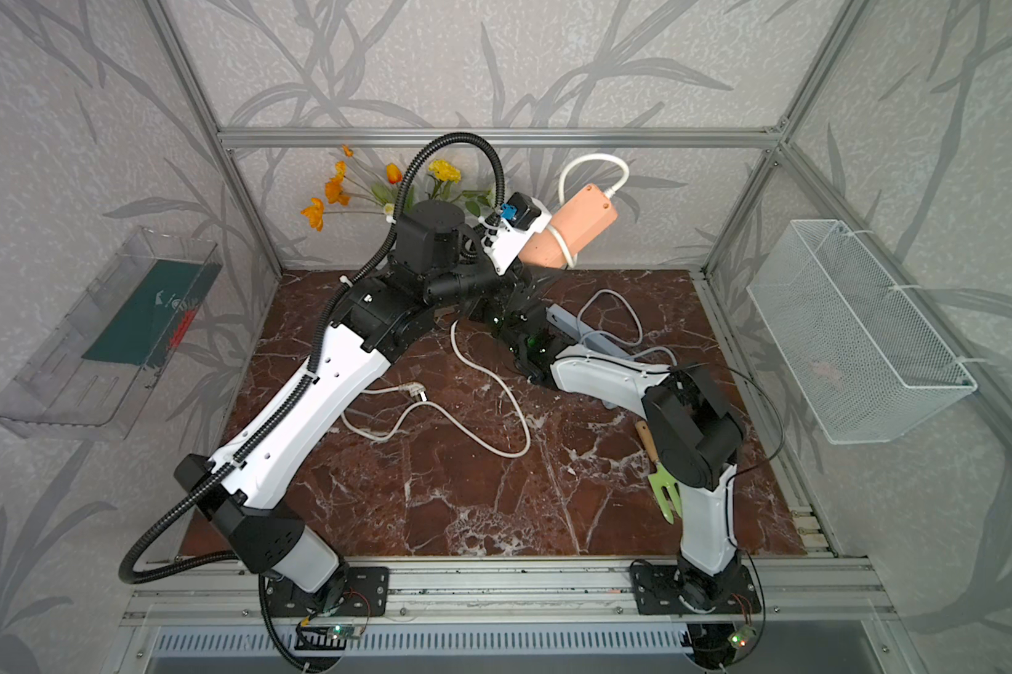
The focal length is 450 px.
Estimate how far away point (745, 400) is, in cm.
100.4
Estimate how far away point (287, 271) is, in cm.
125.1
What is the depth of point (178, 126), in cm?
86.9
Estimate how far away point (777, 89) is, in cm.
90.5
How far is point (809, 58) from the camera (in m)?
0.859
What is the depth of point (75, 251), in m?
0.647
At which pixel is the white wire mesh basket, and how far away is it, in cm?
(874, 375), 62.6 cm
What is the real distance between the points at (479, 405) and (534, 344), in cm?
29.3
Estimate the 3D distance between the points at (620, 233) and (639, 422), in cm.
50.3
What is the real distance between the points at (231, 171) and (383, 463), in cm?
71.3
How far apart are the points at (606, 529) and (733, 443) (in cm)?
37.8
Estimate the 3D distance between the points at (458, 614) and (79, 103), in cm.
96.8
